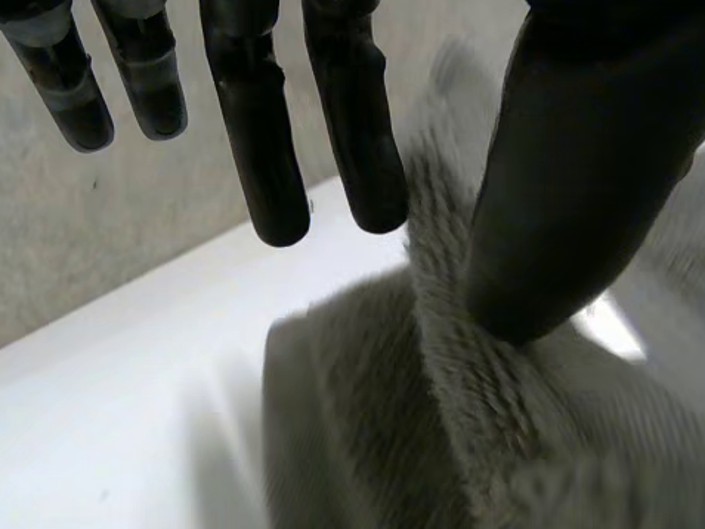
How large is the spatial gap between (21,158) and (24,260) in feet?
0.32

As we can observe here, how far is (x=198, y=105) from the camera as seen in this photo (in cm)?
58.0

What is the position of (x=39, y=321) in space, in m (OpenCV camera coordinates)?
(-0.314, 0.057, 0.566)

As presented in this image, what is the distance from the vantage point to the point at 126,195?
1.880 feet

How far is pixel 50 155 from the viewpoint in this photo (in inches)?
21.33

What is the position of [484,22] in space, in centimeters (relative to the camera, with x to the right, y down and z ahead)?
(14.7, -27.1, 67.2)

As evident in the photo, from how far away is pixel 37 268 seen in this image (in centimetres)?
55.7

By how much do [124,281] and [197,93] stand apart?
0.664 feet

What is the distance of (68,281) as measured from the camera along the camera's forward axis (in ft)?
1.87

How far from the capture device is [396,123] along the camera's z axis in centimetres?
66.0

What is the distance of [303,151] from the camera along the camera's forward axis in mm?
630

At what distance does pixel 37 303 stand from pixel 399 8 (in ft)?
1.58

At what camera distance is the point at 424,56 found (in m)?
0.66

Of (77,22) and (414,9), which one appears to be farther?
(414,9)

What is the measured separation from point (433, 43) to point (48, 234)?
45.1 centimetres
